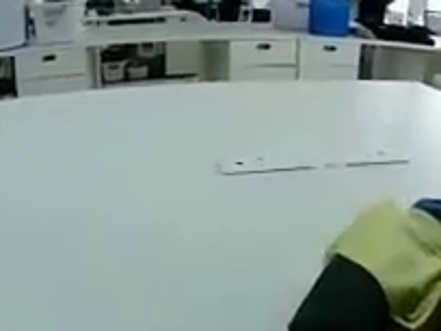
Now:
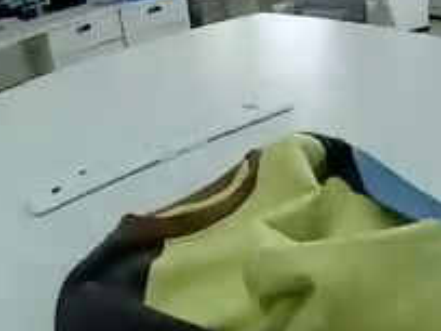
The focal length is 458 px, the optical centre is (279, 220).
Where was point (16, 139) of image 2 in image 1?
[208, 123]
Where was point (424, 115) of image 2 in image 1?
out of view
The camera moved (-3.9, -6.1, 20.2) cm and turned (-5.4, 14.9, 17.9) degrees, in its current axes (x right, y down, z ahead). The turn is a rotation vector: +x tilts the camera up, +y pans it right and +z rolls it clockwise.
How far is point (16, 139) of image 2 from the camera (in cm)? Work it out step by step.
Match in image 1: (208, 123)
Lens distortion: too large to triangulate
Depth ≈ 51.6 cm
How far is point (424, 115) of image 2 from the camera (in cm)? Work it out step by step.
Match in image 1: out of view, so can't triangulate
Depth ≈ 44.8 cm
